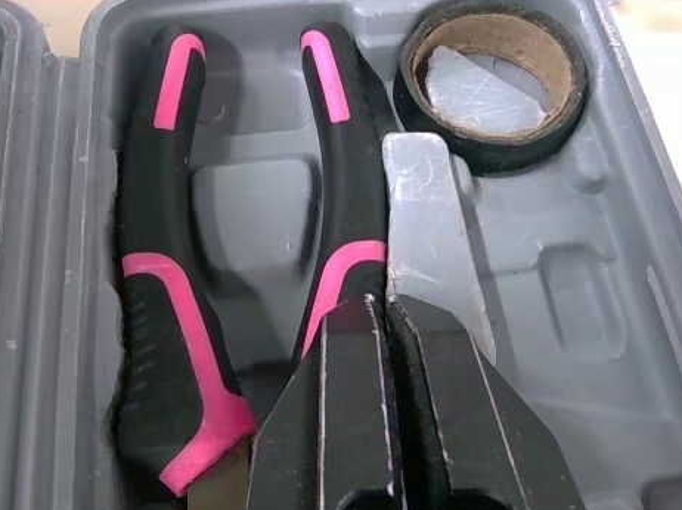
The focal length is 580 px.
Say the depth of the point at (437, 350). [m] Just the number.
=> 0.073
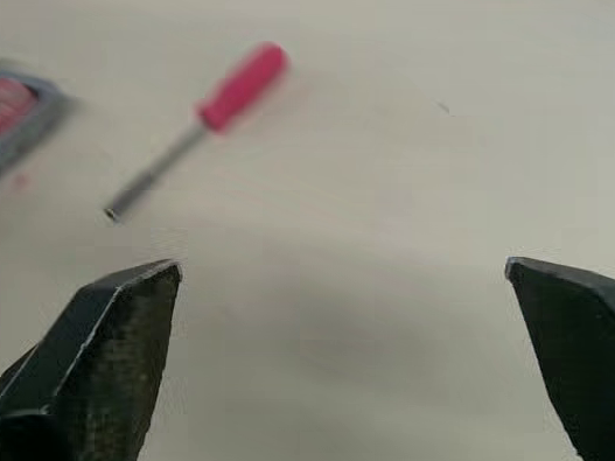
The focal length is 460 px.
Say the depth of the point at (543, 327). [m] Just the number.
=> 0.087
